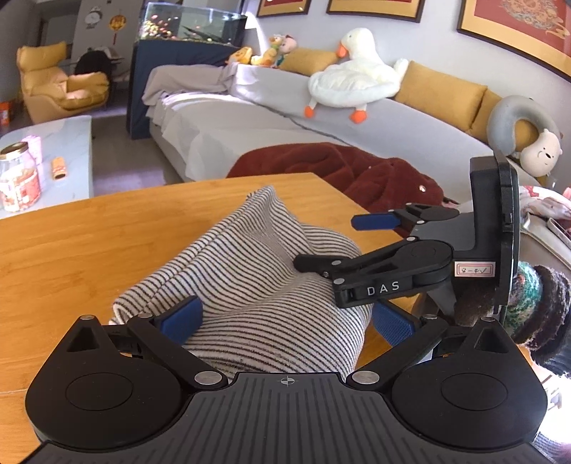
Relative to the camera, is the surface at <412, 126> farther off than the grey sofa at <358, 129>? (yes/no)
Answer:
no
Am I right that the surface at <373, 53> is closer to the camera than the wooden table at <71, 250>, or not? (yes/no)
Answer:
no
quick check: the surface at <104, 337> or the surface at <208, 195> closer to cam?
Answer:
the surface at <104, 337>
I want to know how far the surface at <298, 195> is from the camera. (Unit: m)
Answer:
0.427 m
From this vantage point, how far off is the surface at <167, 191> in m?
Answer:
0.351 m
How far from the camera would you say the surface at <265, 28> is in m?
Answer:
1.749 m
What is the distance between the wooden table at <71, 250> and the grey sofa at <358, 129>, measured point to point in m?
Answer:
1.166 m
